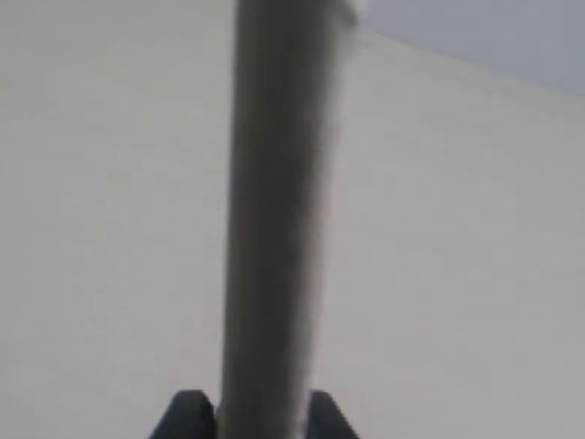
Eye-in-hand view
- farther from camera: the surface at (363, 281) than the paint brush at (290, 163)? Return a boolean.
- true
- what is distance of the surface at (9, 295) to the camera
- 27.1 cm
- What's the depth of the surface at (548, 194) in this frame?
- 50.9 cm
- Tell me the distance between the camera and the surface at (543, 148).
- 55.8 cm
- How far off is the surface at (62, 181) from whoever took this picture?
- 32.5 cm
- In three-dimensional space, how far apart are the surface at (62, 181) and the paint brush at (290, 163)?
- 27.4 cm
